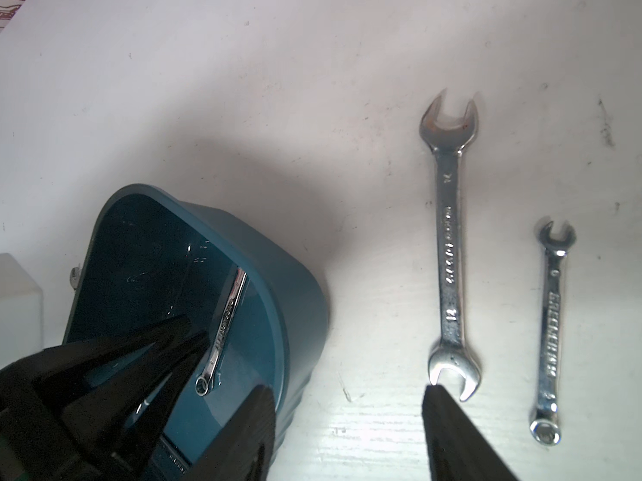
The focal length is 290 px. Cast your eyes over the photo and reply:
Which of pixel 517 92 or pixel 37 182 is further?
pixel 37 182

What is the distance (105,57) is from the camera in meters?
0.315

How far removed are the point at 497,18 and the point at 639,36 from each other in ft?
0.198

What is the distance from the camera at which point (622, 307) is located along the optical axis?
4.64 inches

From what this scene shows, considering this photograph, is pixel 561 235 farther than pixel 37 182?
No

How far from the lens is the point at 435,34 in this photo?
155 millimetres

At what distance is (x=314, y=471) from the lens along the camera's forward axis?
199 mm

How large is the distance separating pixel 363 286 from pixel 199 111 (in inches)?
7.56

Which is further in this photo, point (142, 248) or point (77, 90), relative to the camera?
point (77, 90)

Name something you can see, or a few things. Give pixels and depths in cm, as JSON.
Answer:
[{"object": "small combination wrench", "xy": [550, 332], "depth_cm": 13.0}, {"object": "large double open-end wrench", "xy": [451, 247], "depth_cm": 15.0}, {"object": "white table", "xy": [244, 90], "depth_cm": 22.4}]

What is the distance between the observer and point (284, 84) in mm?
206

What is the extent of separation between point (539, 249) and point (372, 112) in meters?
0.116

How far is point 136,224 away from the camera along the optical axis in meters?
0.196

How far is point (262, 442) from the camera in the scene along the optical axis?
8.8 cm

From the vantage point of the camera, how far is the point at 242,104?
0.225 meters

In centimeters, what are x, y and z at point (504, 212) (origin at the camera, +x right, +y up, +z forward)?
(9.5, 1.3, 14.0)

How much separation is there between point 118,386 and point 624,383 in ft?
0.764

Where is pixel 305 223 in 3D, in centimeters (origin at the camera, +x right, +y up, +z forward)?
(-0.9, 1.1, 19.9)
